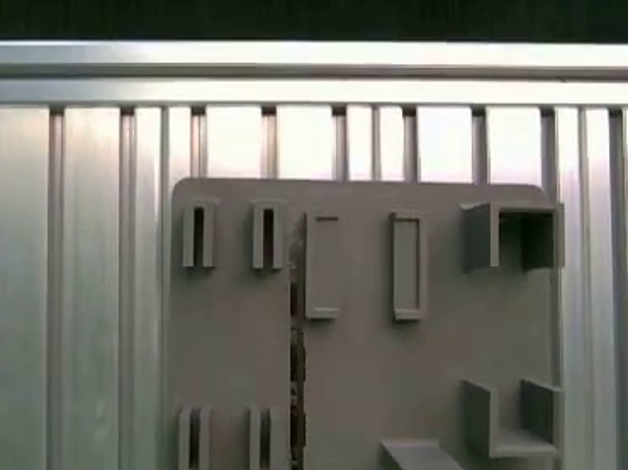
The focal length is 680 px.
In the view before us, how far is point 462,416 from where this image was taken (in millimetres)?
370

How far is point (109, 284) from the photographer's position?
1.184 ft

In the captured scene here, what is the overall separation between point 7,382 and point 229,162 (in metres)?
0.172

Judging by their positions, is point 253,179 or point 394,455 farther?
point 253,179

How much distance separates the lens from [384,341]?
369mm

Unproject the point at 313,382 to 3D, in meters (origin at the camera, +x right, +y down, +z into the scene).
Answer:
(-0.001, 0.080, 0.363)

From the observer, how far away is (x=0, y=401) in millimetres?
351

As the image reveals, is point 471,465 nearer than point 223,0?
Yes

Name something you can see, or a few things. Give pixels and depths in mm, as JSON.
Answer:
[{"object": "fixture plate", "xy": [358, 343], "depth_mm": 368}]

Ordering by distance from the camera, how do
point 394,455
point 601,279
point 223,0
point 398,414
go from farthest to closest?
point 223,0 > point 601,279 > point 398,414 > point 394,455

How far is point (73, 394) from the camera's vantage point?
355 millimetres

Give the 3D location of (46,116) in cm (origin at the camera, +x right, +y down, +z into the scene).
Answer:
(-14.9, -6.6, 36.3)

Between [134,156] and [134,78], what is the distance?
1.81 inches

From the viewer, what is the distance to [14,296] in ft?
1.165

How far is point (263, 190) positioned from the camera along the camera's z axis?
0.367 meters

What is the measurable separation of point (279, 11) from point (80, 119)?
0.881 metres

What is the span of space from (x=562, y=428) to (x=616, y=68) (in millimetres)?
206

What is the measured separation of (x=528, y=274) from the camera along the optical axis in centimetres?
38.1
